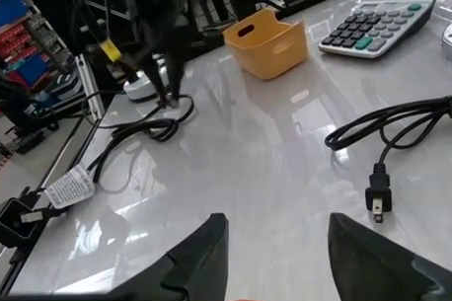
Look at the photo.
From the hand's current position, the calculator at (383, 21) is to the right.
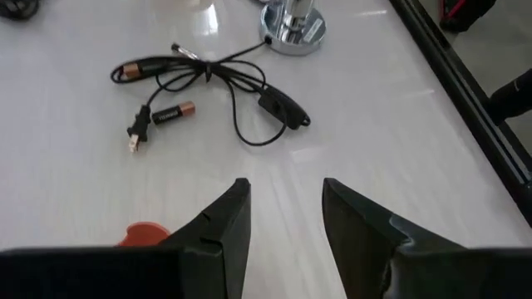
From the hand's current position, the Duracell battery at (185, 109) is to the left.
